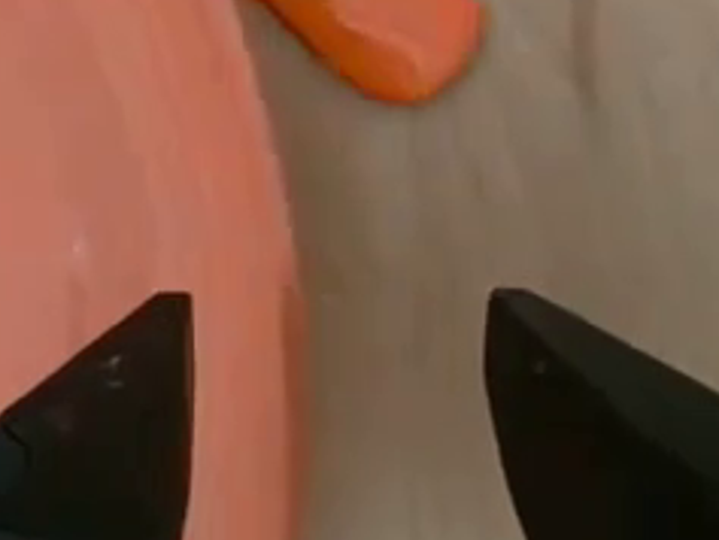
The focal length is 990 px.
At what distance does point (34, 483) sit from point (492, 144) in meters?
0.090

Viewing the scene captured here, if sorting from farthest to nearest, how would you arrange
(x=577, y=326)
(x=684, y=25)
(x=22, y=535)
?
(x=684, y=25) → (x=577, y=326) → (x=22, y=535)

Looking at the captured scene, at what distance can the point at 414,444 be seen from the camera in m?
0.144

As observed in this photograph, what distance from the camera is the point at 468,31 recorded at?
0.447ft

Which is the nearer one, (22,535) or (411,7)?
(22,535)

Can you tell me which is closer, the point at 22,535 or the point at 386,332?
the point at 22,535

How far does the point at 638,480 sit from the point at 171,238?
8.1cm

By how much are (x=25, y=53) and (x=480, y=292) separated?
3.04 inches

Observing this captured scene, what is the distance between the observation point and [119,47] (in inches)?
5.50

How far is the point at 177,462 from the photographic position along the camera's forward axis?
3.61 inches

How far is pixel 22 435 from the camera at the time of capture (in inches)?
2.78

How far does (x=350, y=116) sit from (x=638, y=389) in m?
0.070

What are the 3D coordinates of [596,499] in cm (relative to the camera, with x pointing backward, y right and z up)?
(-8.4, 1.9, -1.8)

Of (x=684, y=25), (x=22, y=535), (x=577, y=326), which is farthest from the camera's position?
(x=684, y=25)

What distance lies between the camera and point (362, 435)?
145 mm

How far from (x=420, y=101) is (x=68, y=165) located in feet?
0.177

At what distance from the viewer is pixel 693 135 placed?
0.135m

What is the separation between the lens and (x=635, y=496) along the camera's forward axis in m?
0.078

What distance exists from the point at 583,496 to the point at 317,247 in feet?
0.217

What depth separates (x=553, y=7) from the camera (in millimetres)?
136

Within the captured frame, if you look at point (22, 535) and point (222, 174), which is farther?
point (222, 174)

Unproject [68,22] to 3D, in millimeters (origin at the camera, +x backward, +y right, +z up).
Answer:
(-142, -44, 37)

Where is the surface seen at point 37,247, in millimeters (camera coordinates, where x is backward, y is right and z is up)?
(-148, -50, 3)
